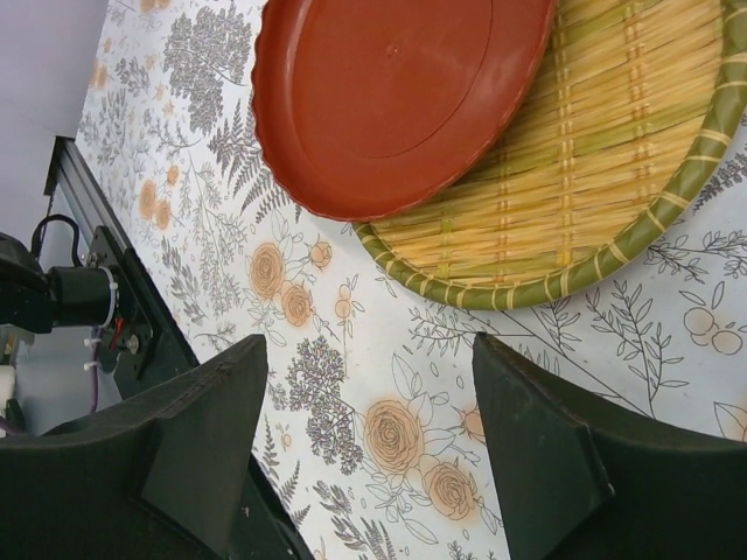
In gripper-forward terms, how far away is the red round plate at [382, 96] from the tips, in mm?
Roughly 134 mm
